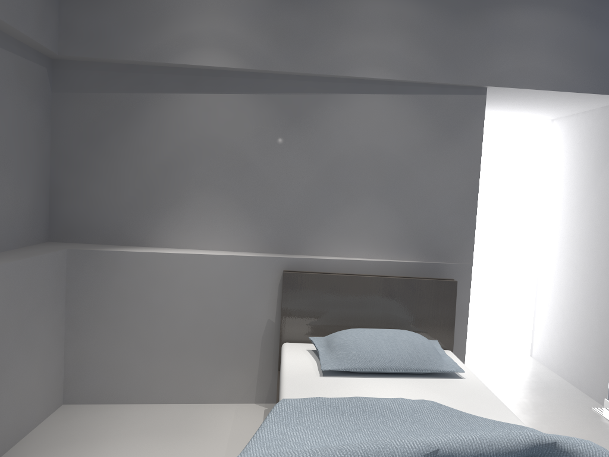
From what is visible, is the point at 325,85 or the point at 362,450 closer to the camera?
the point at 362,450

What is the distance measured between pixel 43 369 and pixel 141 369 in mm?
525

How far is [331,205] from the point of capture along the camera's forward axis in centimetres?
327

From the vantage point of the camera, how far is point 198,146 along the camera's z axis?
322 cm

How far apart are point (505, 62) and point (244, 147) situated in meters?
1.68

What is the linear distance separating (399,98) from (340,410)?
1995 mm

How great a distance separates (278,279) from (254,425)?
83cm

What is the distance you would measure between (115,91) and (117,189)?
59 centimetres

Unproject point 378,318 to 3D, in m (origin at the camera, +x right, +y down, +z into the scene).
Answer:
(0.44, 0.53, 3.10)

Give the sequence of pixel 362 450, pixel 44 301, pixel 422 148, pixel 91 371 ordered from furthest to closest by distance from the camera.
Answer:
1. pixel 422 148
2. pixel 91 371
3. pixel 44 301
4. pixel 362 450

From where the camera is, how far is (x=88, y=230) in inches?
127

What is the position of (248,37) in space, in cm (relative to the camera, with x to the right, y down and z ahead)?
(-33, -113, 310)

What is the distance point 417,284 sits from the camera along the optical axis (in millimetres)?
3104

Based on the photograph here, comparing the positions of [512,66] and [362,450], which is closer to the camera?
[362,450]

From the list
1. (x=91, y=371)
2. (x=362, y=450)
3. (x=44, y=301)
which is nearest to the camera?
(x=362, y=450)

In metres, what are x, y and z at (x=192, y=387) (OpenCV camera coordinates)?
(-0.66, 0.94, 3.13)

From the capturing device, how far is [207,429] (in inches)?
111

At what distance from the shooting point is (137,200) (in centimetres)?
323

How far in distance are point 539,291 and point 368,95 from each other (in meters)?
2.39

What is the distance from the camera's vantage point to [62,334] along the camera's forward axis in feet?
9.77

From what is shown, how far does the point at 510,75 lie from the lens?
3222 millimetres

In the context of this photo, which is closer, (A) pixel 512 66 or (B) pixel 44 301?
(B) pixel 44 301

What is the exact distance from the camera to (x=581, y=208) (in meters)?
3.86
